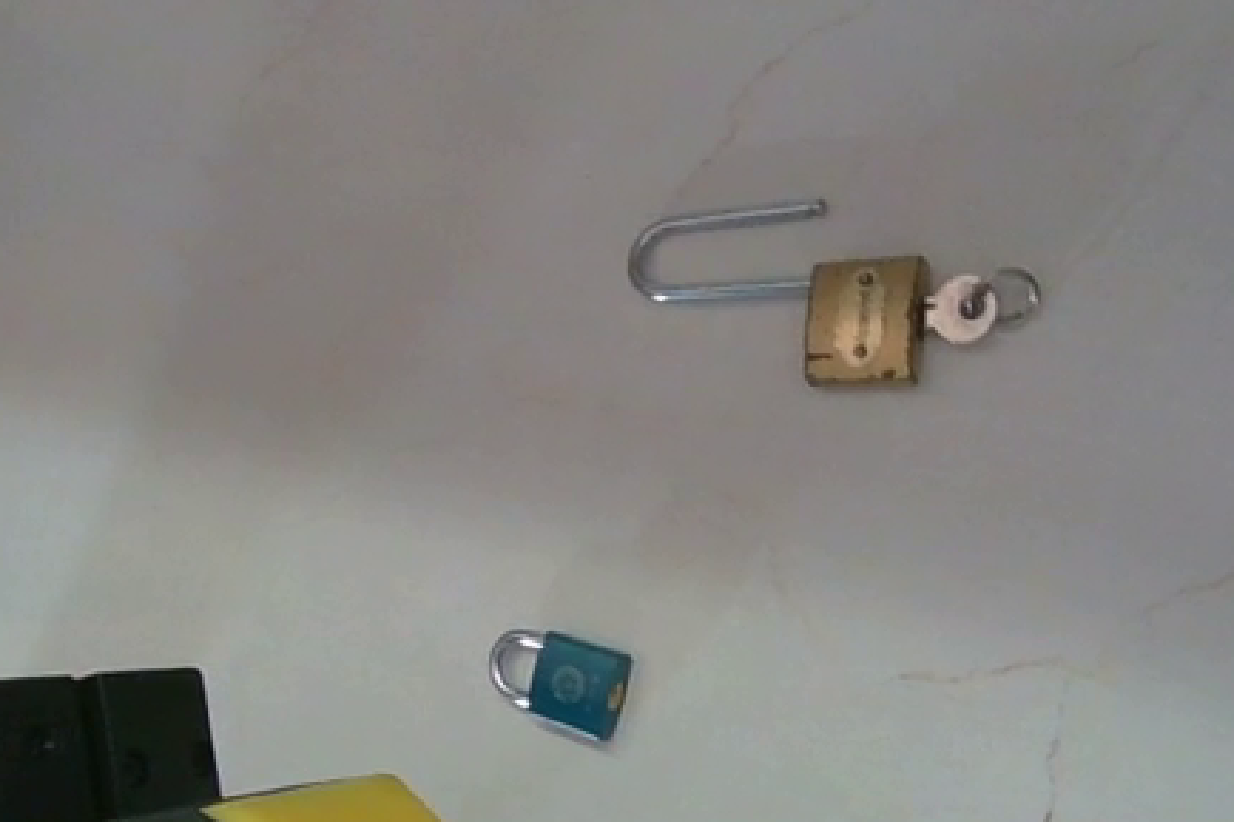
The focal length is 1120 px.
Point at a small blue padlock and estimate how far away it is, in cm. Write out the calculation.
Pixel: (567, 686)
Endpoints: (543, 722), (570, 638)
Span in pixels = √((570 − 543)² + (722 − 638)²) = 88 px
True span ≈ 2.5 cm
Distance = focal length × true span ÷ span in pixels = 1120 × 2.5 ÷ 88 = 31.8 cm
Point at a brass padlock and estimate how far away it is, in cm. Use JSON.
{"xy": [865, 319], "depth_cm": 26.5}
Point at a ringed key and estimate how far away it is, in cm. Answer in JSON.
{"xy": [970, 308], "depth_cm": 25.8}
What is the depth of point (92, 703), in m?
0.185
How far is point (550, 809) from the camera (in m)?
0.323
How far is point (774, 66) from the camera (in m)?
0.292
